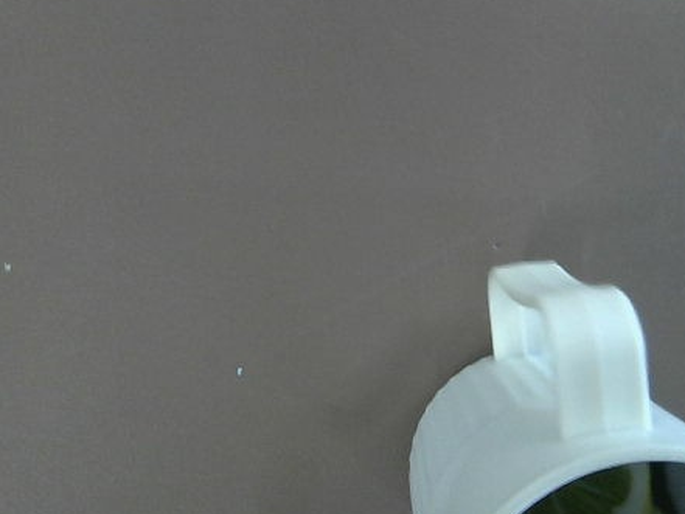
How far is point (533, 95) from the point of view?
231mm

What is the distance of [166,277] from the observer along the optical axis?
0.234 meters

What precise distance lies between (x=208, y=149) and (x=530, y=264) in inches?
4.34

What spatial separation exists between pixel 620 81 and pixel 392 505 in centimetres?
15.8

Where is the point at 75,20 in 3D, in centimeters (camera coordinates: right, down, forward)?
(-8.4, -7.4, 23.0)

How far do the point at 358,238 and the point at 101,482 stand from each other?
0.367 feet

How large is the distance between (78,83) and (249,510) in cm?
14.6

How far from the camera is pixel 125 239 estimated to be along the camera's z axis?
0.233 meters

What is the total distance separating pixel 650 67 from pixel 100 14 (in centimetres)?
17.8

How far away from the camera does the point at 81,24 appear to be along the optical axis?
0.756 ft

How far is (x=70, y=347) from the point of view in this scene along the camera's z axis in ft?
0.770

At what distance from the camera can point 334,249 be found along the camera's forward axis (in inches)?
9.20

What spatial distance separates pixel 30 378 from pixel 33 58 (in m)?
0.101

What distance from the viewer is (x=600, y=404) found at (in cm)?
16.8

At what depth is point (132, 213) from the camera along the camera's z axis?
233 millimetres

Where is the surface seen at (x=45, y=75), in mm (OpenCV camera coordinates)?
(-93, -57, 231)

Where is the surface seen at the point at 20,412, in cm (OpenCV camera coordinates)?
(-10.1, 4.9, 23.6)

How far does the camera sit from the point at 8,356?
235 millimetres
